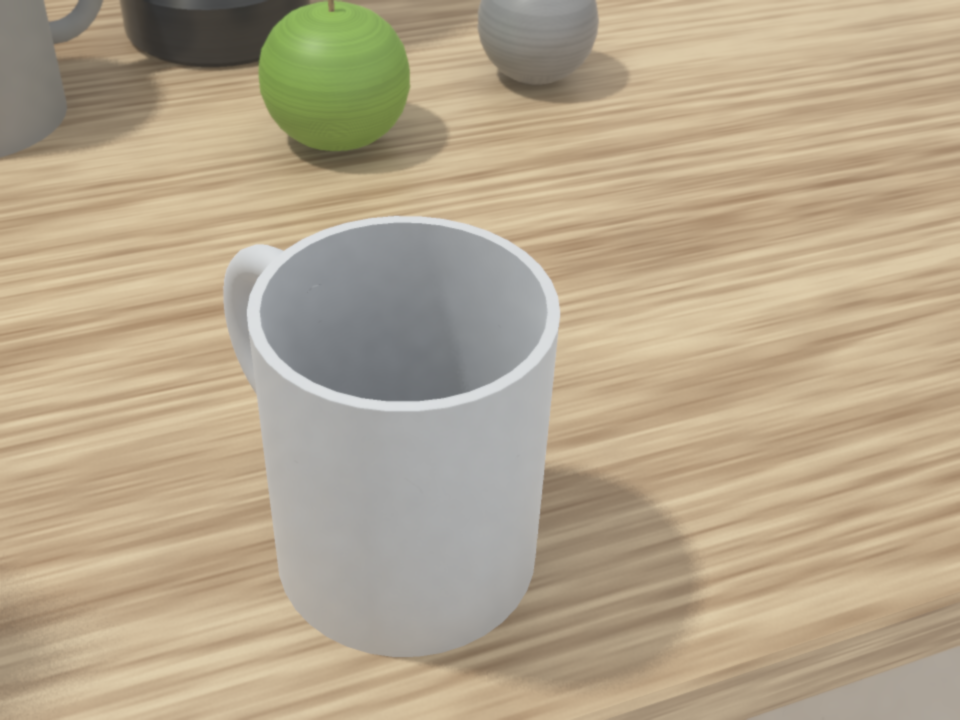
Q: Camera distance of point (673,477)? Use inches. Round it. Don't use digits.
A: fourteen inches
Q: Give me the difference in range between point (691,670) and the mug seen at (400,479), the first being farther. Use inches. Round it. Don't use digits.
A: two inches
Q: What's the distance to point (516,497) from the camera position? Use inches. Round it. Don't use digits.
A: twelve inches
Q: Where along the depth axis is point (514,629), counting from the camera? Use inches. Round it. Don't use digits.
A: thirteen inches
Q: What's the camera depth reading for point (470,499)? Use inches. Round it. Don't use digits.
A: eleven inches
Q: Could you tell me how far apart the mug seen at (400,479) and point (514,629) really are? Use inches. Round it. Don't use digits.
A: three inches
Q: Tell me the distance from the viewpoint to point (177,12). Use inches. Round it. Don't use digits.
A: twenty-one inches
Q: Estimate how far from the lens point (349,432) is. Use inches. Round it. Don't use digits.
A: ten inches
